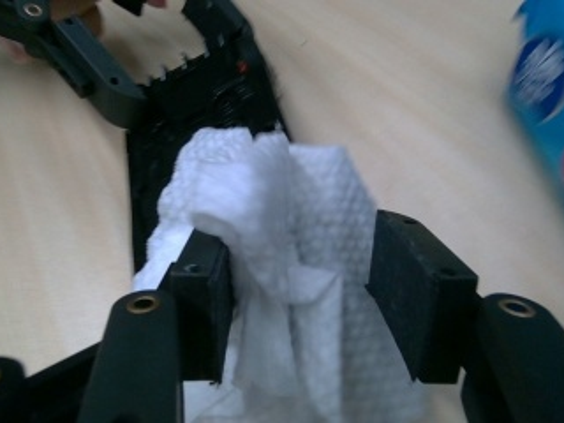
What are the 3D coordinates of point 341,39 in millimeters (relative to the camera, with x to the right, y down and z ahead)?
(34, -99, 222)

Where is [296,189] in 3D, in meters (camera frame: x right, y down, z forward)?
(0.004, -0.005, 0.092)

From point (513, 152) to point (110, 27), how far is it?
0.866 ft

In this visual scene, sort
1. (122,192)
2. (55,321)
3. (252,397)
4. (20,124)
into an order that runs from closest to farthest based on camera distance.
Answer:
(252,397), (55,321), (122,192), (20,124)

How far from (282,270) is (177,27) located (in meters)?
0.229

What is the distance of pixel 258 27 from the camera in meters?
0.240

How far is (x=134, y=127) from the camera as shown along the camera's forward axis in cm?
15.5

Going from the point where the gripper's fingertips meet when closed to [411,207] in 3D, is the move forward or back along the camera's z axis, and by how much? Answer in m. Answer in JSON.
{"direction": "forward", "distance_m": 0.042}

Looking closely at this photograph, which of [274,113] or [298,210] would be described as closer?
[298,210]

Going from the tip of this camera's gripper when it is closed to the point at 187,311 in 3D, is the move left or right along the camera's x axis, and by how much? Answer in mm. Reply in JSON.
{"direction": "left", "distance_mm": 22}

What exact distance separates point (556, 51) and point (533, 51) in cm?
1.2

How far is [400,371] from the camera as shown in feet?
0.309

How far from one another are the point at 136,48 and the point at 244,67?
126mm

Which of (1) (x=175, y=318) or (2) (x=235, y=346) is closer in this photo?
(1) (x=175, y=318)

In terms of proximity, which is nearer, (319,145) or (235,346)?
(235,346)

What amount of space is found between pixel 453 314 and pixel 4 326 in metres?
0.162

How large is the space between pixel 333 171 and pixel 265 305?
0.037m

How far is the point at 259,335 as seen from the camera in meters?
0.081

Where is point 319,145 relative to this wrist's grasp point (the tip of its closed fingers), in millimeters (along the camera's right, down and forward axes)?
(13, -37, 66)

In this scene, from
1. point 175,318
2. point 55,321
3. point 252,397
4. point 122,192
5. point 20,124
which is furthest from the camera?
point 20,124

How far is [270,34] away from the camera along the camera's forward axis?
23.4 cm

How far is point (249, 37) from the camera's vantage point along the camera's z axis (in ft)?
0.563

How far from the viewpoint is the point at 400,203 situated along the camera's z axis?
156mm

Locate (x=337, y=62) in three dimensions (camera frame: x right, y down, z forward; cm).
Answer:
(3.0, -8.2, 21.1)

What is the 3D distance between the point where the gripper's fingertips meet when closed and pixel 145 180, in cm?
7.1

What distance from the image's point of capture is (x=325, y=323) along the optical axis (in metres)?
0.085

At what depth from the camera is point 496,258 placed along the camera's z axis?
0.139 m
